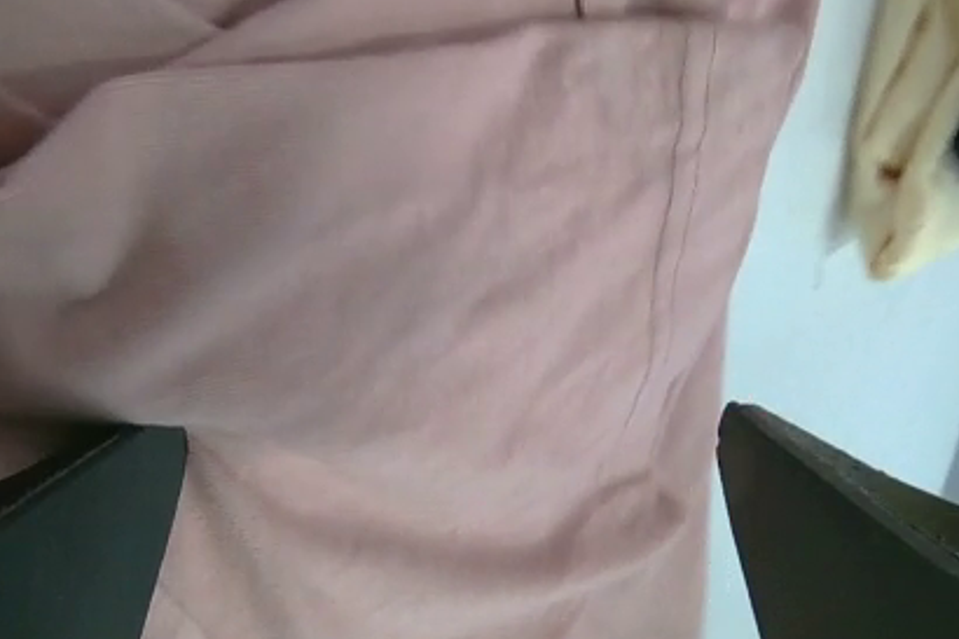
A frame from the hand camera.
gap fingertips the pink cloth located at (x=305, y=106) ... 6 cm
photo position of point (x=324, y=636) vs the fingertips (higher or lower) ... lower
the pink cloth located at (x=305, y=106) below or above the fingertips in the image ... above
